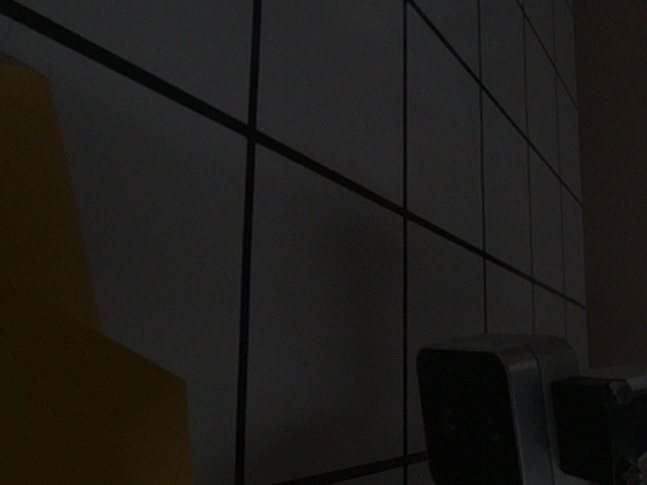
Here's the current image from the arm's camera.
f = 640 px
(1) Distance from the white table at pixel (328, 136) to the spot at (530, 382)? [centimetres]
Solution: 11.1
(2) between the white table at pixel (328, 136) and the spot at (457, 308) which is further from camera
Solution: spot at (457, 308)
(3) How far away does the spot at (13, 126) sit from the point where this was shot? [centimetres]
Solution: 12.3
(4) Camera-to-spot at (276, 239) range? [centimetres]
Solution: 19.0
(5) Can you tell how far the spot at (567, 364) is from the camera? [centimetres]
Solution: 15.0
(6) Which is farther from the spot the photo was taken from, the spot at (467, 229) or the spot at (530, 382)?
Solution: spot at (467, 229)
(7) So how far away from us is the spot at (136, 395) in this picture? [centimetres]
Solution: 13.7
